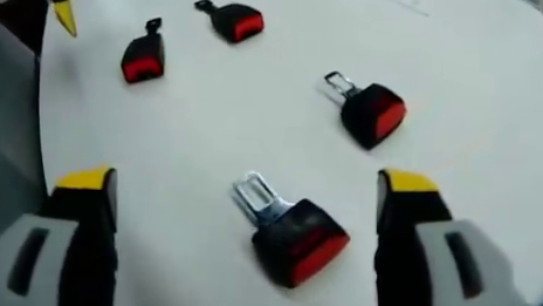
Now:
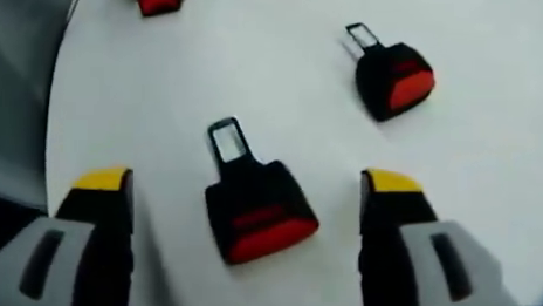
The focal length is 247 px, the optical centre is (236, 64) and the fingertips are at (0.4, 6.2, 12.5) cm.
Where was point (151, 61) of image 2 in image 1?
[150, 131]
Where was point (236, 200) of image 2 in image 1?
[283, 235]
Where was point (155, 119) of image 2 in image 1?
[173, 185]
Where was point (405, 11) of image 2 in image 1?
[367, 51]
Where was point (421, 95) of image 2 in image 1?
[397, 123]
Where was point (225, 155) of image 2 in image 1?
[255, 205]
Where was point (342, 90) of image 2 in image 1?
[332, 131]
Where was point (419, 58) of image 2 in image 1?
[391, 93]
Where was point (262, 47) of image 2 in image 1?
[253, 105]
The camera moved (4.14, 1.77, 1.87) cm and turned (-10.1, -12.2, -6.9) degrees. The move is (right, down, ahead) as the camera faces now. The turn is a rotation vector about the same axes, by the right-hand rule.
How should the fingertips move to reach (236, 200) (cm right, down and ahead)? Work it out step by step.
Match in image 1: (283, 235)
Lens distortion: noticeable, but triangulation still works here
Without the rotation = (283, 235) rotated by (10.1, 12.2, 6.9) degrees = (315, 191)
Shift in x = 315 - 236 = 79 px
Pixels from centre = 315 - 236 = 79 px
Depth = (focal length × move right - pixels from centre × move ahead) / shift = (247 × 4.14 - 79 × 1.87) / 79 = (1022.58 - 147.73) / 79 = 874.85 / 79 = 11.1 cm
Right of the camera ≈ 0.0 cm
Down from the camera ≈ 6.9 cm
From the fingertips = (right, down, depth) - fingertips = (0.0, 6.9, 11.1) - (0.4, 6.2, 12.5) = (-0.4, 0.7, -1.4) cm
Would the fingertips close on that exact spot? yes
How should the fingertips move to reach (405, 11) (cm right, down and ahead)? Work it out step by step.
Match in image 1: (367, 51)
Lens distortion: too large to triangulate
Depth by eye ≈ 20.9 cm
Right of the camera ≈ 17.5 cm
Down from the camera ≈ -5.5 cm
From the fingertips = (right, down, depth) - fingertips = (17.5, -5.5, 20.9) - (0.4, 6.2, 12.5) = (17.1, -11.7, 8.4) cm
Would the fingertips close on that exact spot? no
